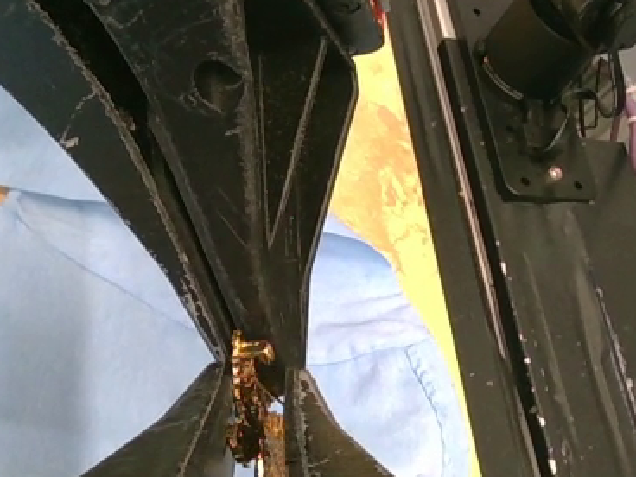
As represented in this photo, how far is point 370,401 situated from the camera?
0.310 meters

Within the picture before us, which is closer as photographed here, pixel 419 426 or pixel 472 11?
pixel 419 426

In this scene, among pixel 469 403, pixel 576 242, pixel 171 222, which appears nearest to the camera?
pixel 171 222

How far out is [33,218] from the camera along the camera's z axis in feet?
1.038

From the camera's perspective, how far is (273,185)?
143 mm

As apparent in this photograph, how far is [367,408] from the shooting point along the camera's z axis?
0.307 m

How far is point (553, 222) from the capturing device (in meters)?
0.425

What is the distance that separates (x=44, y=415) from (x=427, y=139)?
28.3 centimetres

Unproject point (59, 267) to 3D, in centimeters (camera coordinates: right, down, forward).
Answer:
(-12.0, 1.3, 30.9)

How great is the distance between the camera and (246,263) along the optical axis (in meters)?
0.131

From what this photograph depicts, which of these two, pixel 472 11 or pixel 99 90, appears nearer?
pixel 99 90

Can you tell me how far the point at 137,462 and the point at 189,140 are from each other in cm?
5.4

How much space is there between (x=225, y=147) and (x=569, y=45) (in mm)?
351

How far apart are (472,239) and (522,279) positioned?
0.124ft

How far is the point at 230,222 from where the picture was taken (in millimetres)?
126

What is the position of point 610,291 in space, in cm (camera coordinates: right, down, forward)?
(17.8, 3.2, 41.2)

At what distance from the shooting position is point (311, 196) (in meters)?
0.163

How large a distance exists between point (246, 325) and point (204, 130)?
45 mm

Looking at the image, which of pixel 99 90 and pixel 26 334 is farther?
pixel 26 334

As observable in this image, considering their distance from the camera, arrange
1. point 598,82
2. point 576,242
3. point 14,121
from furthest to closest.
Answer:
point 598,82, point 576,242, point 14,121

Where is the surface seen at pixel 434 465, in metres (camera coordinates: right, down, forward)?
(0.051, 0.099, 0.291)

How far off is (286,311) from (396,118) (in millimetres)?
303

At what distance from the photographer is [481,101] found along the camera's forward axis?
44.6cm
